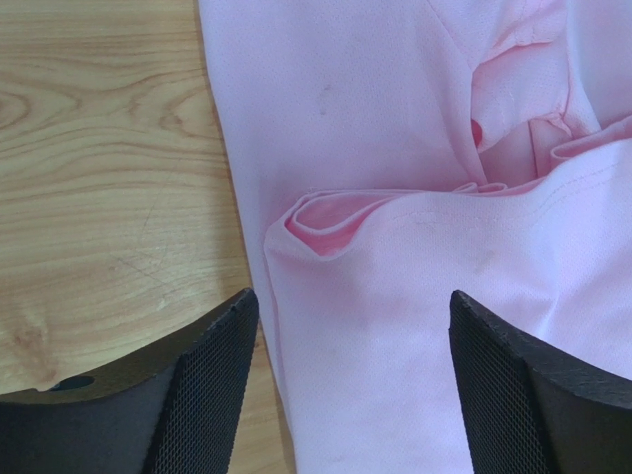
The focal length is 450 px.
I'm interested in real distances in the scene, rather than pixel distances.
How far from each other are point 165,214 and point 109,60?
2.54 inches

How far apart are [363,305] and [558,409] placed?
0.128m

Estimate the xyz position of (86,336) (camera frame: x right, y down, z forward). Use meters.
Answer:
(-0.099, 0.043, 0.201)

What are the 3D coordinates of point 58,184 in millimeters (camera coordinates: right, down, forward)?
(-104, -21, 191)

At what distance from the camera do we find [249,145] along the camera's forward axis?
191 millimetres

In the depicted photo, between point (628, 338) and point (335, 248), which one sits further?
point (628, 338)

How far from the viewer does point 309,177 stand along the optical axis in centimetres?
19.9

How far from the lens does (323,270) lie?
186 mm

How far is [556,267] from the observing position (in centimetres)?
18.8

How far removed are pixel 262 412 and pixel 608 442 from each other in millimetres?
184

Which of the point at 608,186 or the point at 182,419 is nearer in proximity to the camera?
the point at 182,419

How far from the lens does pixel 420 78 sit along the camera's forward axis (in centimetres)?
18.7

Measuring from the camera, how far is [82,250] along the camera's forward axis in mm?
195

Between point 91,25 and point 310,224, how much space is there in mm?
115

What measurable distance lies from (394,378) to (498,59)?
14.6 centimetres

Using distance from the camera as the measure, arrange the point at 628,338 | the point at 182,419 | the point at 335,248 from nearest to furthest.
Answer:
the point at 182,419
the point at 335,248
the point at 628,338

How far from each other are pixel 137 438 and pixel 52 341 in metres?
0.157

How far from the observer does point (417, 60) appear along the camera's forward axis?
18.6 centimetres

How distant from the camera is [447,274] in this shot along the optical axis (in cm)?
18.7

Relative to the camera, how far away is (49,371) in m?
0.202

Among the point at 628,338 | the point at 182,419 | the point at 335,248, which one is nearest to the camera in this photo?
the point at 182,419

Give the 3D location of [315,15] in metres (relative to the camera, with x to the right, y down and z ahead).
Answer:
(0.000, -0.092, 0.187)

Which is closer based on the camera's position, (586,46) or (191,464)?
(191,464)
